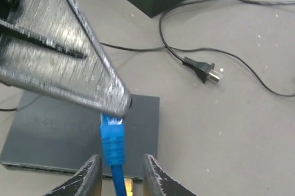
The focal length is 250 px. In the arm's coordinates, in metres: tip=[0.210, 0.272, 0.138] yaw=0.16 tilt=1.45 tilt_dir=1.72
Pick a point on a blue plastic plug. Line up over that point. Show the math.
Blue plastic plug: at (113, 140)
Going straight down, the gripper lands at: (122, 160)
Offset right in the image ~ -0.006 m
Offset up in the image ~ 0.003 m
Image right, in the arm's axes = (cos(yaw), sin(yaw)) = (cos(0.16), sin(0.16)) = (0.987, 0.159)
Image up, in the arm's axes = (-sin(yaw), cos(yaw)) = (-0.159, 0.987)
Move = offset right * image right + offset up * image up = -0.006 * (0.987, 0.159) + 0.003 * (-0.159, 0.987) = (-0.006, 0.002) m
Target = tip + move = (0.210, 0.272) + (-0.006, 0.002) = (0.204, 0.274) m
Length of the move = sqrt((-0.006)**2 + 0.002**2) = 0.006 m
Lined up already (within 0.02 m)? 0.006 < 0.02, so yes
